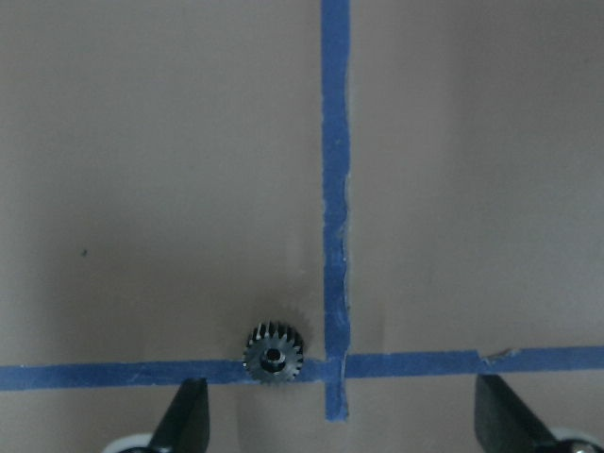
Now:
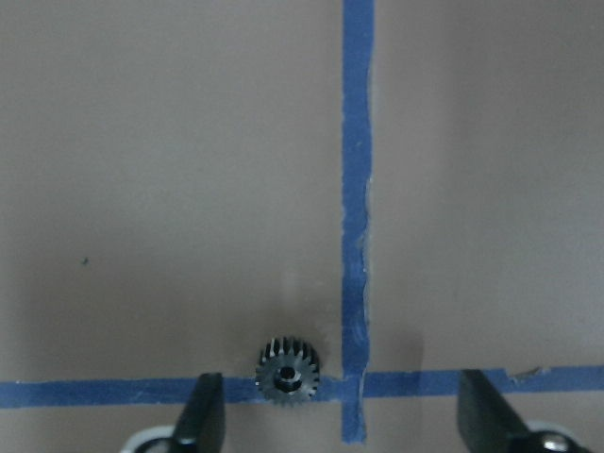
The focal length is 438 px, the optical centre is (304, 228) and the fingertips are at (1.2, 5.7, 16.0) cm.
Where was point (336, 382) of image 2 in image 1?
[320, 363]
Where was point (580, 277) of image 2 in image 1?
[546, 264]
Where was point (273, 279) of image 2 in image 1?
[259, 268]
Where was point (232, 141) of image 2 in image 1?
[220, 140]
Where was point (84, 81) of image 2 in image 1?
[81, 87]
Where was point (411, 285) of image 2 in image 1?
[389, 273]
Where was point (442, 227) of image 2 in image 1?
[416, 219]
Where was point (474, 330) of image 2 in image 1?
[447, 314]
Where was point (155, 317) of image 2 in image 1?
[149, 304]
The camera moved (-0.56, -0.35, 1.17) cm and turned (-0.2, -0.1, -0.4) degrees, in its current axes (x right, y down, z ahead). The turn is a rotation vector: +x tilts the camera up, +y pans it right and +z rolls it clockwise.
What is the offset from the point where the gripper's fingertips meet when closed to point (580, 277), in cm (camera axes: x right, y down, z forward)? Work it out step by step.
In image 1: (546, 264)
Lens distortion: small
Corrected for the turn = (546, 264) rotated by (0.2, 0.1, 0.4) degrees = (547, 264)
Parallax in x = 547 - 580 = -33 px
Pixels from centre = 547 - 304 = 243 px
Depth = (focal length * move right - pixels from centre * move ahead) / parallax = (438 * (-0.56) - 243 * 1.17) / (-33) = (-245.28 - 284.31) / (-33) = -529.59 / (-33) = 16.0 cm
Right of the camera = (x - centre x) * depth / focal length = (580 - 304) * 16.0 / 438 = 10.1 cm
Down from the camera = (y - centre y) * depth / focal length = (277 - 228) * 16.0 / 438 = 1.8 cm
From the fingertips = (right, down, depth) - fingertips = (10.1, 1.8, 16.0) - (1.2, 5.7, 16.0) = (8.9, -3.9, 0.0) cm
Is that point where the fingertips would close? no
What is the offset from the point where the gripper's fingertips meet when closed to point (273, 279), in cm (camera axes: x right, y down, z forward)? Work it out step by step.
In image 1: (259, 268)
Lens distortion: small
Corrected for the turn = (259, 268) rotated by (0.2, 0.1, 0.4) degrees = (260, 266)
Parallax in x = 260 - 273 = -13 px
Pixels from centre = 260 - 304 = -44 px
Depth = (focal length * move right - pixels from centre * move ahead) / parallax = (438 * (-0.56) - (-44) * 1.17) / (-13) = (-245.28 - (-51.48)) / (-13) = -193.8 / (-13) = 14.9 cm
Right of the camera = (x - centre x) * depth / focal length = (273 - 304) * 14.9 / 438 = -1.1 cm
Down from the camera = (y - centre y) * depth / focal length = (279 - 228) * 14.9 / 438 = 1.7 cm
From the fingertips = (right, down, depth) - fingertips = (-1.1, 1.7, 14.9) - (1.2, 5.7, 16.0) = (-2.3, -4.0, -1.1) cm
Is that point where the fingertips would close? no
